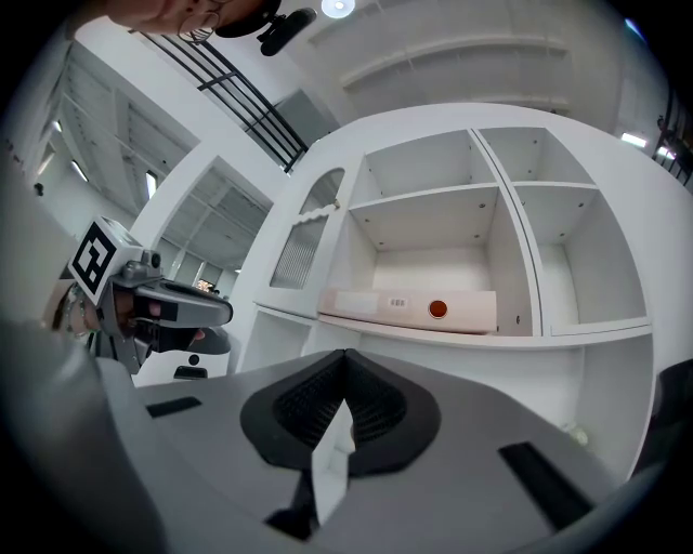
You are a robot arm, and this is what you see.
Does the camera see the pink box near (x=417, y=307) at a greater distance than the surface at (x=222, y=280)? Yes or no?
No
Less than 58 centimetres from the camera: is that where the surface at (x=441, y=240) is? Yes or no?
Yes
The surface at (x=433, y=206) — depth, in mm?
353 millimetres
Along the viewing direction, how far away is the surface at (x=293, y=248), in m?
0.502 metres
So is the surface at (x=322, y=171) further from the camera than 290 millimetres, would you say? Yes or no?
Yes
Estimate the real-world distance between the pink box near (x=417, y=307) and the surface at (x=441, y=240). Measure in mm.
320 millimetres
